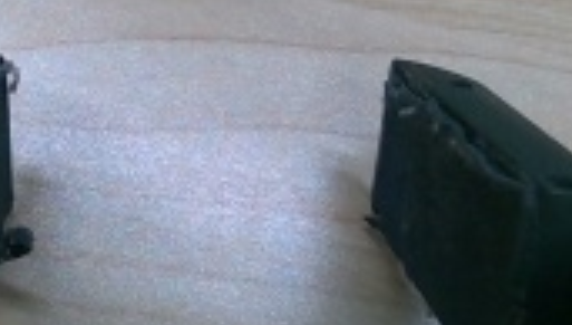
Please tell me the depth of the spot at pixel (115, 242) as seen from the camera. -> 10.4 cm
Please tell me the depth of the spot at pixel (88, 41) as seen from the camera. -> 11.6 cm
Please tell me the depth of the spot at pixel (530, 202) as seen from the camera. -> 7.0 cm
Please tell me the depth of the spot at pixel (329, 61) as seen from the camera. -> 12.3 cm
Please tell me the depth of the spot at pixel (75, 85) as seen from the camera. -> 11.3 cm
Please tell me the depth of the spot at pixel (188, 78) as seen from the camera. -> 11.7 cm
